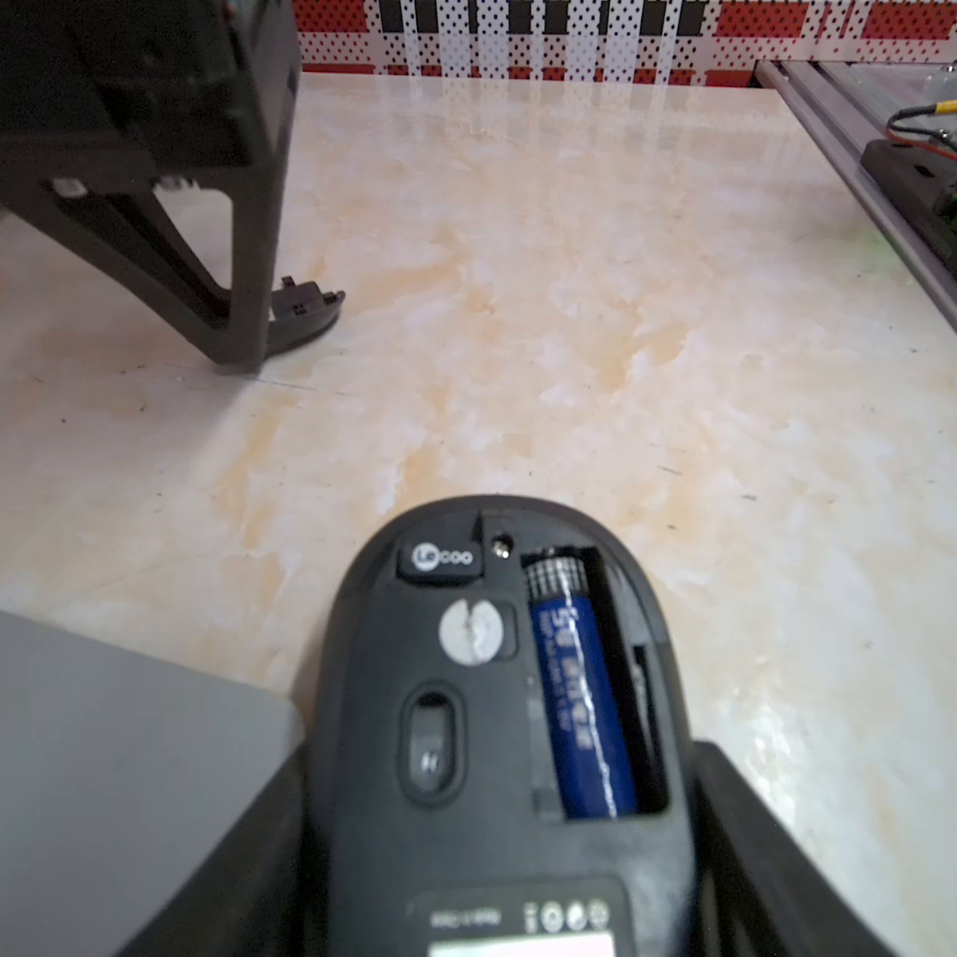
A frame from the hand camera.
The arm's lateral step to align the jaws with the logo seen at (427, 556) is 0.5 in to the left.
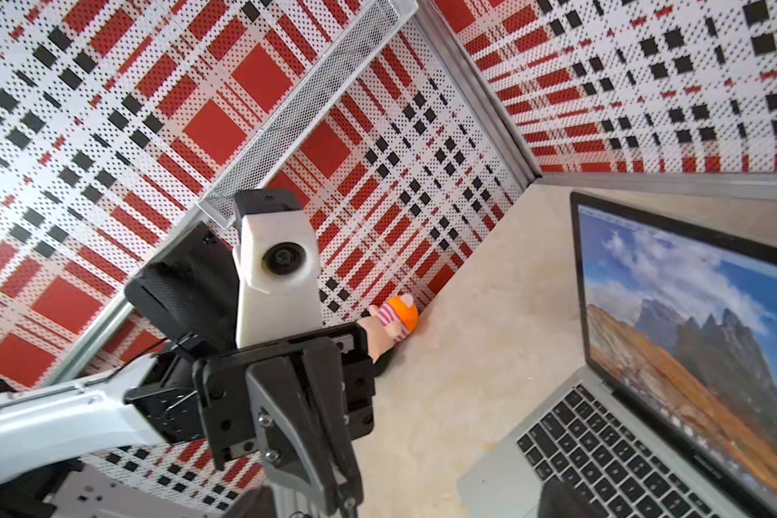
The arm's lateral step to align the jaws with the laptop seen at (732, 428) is 9.2 in to the right.
